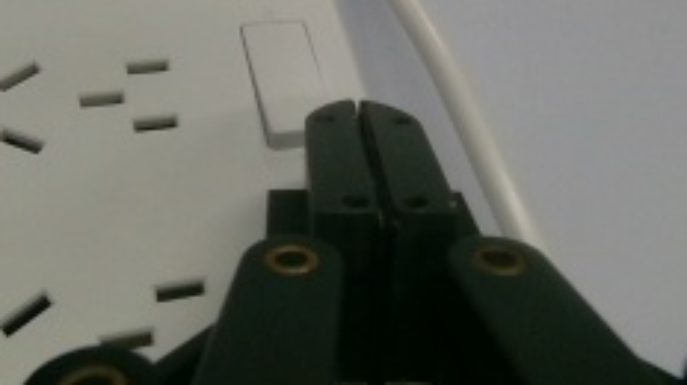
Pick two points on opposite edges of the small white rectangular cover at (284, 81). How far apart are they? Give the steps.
Physical span ≈ 1.3 cm
Opposite edges: (257, 88), (317, 73)
Span in the image = √((317 − 257)² + (88 − 73)²) = 62 px
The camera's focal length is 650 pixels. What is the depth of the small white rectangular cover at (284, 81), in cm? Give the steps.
Depth = focal length × physical span / span in the image = 650 × 1.3 / 62 = 13.6 cm
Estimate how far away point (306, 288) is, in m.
0.07
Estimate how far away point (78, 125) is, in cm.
11.5
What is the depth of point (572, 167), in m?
0.16
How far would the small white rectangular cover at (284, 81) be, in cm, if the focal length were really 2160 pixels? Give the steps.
Depth = focal length × physical span / span in the image = 2160 × 1.3 / 62 = 45.3 cm
